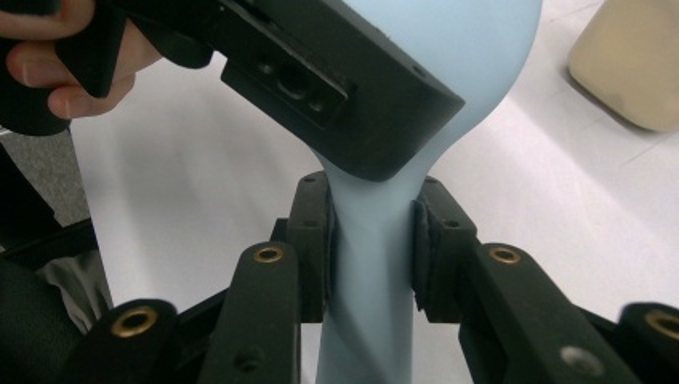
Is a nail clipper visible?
No
